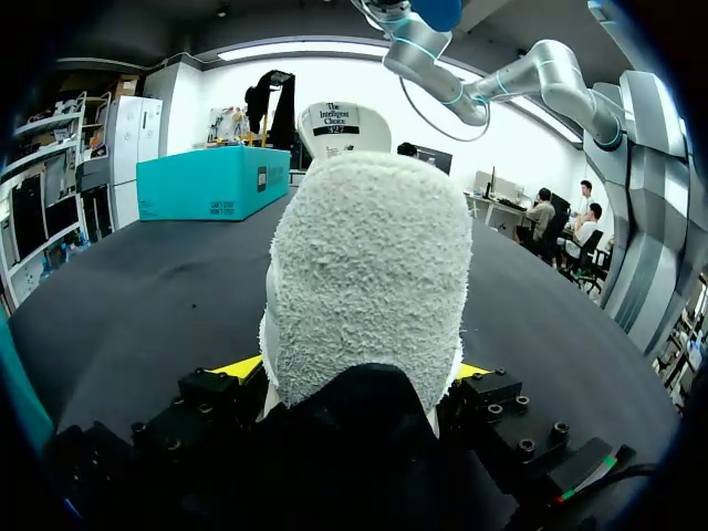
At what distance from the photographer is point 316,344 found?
0.065 metres

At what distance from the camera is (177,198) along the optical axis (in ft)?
1.174

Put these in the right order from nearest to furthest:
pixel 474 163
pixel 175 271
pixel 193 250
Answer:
1. pixel 175 271
2. pixel 193 250
3. pixel 474 163

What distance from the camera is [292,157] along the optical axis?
2.420m

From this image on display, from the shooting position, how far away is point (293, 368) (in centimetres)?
6.7

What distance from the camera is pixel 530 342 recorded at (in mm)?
167

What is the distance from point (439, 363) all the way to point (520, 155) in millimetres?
4256

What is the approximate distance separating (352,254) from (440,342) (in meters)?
0.038

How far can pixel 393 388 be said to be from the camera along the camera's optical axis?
0.061 m

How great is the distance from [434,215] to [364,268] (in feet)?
0.077

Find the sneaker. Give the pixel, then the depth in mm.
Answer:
(371, 278), 61 mm

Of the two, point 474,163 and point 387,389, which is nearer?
point 387,389

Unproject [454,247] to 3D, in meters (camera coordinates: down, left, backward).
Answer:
(-0.007, -0.029, -0.061)

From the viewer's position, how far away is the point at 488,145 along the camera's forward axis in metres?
2.710

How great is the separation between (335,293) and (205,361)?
12.0cm

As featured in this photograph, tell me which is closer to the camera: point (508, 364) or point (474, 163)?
point (508, 364)

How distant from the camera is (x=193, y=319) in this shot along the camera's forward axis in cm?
15.2

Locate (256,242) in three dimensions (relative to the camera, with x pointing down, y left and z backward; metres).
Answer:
(-0.040, 0.135, -0.308)
